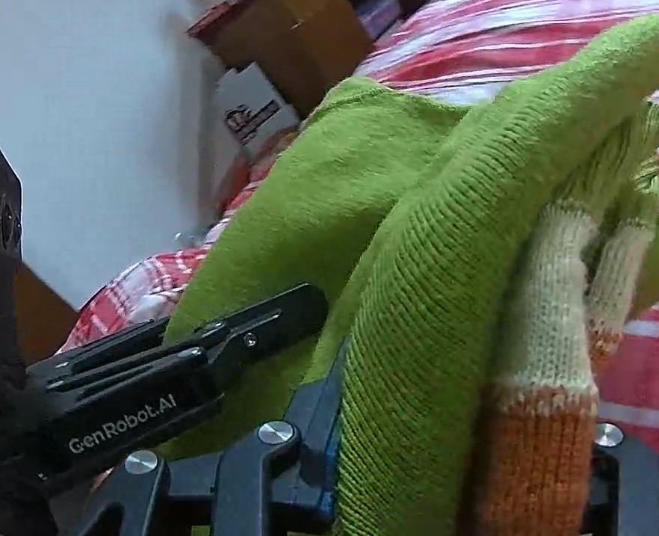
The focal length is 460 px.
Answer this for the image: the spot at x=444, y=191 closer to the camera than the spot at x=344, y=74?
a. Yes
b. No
a
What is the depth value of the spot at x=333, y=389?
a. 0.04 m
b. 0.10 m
b
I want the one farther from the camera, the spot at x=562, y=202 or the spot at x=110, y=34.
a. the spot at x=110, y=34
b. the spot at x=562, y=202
a
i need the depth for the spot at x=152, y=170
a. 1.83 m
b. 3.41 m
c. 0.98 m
a
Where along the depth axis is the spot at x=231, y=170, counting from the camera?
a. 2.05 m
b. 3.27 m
a
